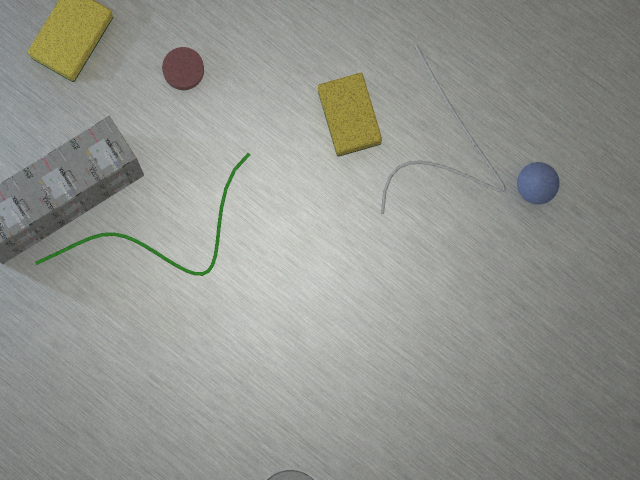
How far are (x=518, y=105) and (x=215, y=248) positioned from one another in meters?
0.45

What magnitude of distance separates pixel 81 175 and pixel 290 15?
15.24 inches

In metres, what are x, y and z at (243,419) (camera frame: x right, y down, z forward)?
(-0.101, 0.238, 2.872)

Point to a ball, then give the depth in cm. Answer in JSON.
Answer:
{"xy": [538, 183], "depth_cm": 286.0}

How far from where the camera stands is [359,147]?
113.94 inches

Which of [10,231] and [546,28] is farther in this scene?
[546,28]

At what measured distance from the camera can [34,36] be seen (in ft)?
9.64

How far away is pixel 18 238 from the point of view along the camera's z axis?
2.80m

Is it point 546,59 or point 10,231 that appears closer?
point 10,231

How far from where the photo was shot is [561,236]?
9.541 feet

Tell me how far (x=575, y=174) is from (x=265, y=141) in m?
0.42

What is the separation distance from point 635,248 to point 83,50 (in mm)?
786

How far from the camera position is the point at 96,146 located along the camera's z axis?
9.113 feet

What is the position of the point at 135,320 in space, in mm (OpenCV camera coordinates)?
(-246, 107, 2889)

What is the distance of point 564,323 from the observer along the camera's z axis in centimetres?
289.3

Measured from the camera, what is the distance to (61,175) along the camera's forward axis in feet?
9.10

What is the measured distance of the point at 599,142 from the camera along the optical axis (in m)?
2.93
